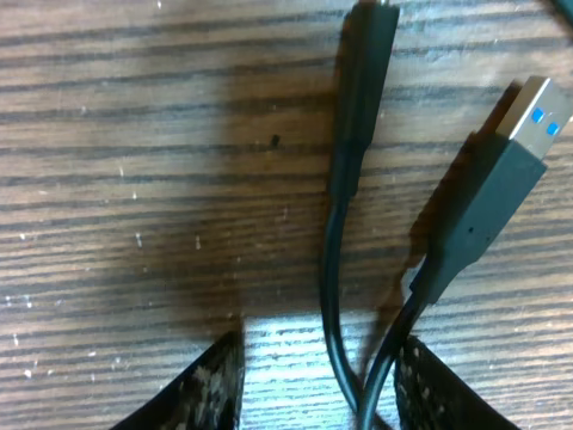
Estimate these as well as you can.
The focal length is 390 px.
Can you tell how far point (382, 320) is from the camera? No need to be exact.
That's 9 centimetres.

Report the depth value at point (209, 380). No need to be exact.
Roughly 7 centimetres.

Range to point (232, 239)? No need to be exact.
About 9 centimetres.

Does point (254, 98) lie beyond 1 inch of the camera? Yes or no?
yes

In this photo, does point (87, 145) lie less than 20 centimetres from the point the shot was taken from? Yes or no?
yes

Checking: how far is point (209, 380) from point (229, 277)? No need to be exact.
Around 3 centimetres, point to point.

